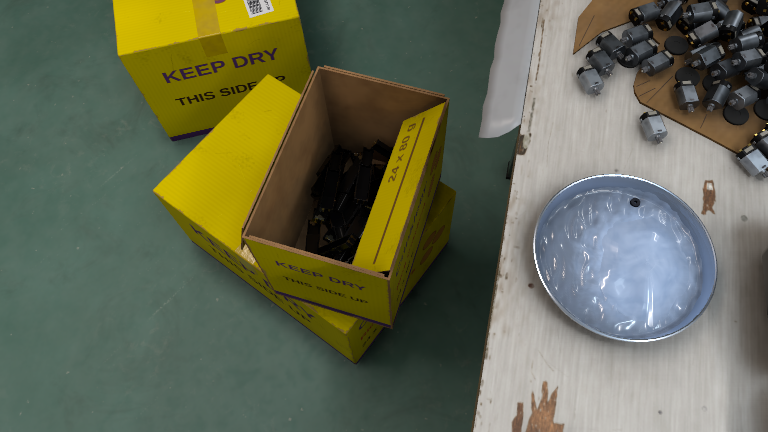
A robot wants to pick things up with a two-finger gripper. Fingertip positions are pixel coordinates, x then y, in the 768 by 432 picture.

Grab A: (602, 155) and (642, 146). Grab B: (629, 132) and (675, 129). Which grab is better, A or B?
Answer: B

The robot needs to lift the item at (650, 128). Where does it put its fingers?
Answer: [[632, 135], [672, 128]]

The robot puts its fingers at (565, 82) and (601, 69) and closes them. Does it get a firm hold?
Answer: No

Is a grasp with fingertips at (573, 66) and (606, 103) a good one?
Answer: Yes

